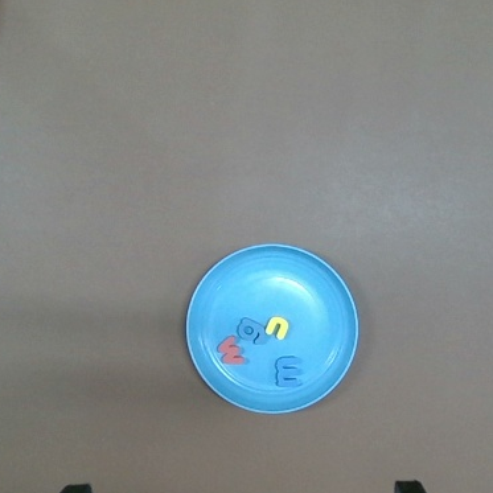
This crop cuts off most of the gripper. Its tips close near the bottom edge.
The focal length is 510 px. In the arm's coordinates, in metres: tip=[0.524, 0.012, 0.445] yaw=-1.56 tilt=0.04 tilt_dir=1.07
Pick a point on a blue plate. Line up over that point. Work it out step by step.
Blue plate: pixel (271, 328)
Spot straight below the gripper: (280, 318)
Error right in the image ~ -0.010 m
Error up in the image ~ -0.013 m
Image right, in the arm's axes = (cos(yaw), sin(yaw)) = (cos(-1.56), sin(-1.56)) = (0.011, -1.000)
Image up, in the arm's axes = (-sin(yaw), cos(yaw)) = (1.000, 0.011)
Move = error right * image right + error up * image up = -0.010 * (0.011, -1.000) + (-0.013) * (1.000, 0.011) = (-0.013, 0.010) m
New position = tip + move = (0.524, 0.012) + (-0.013, 0.010) = (0.511, 0.022) m
Distance to move = sqrt((-0.013)**2 + 0.010**2) = 0.016 m
Lined up before the move (within 0.02 m)? 0.016 < 0.02, so yes
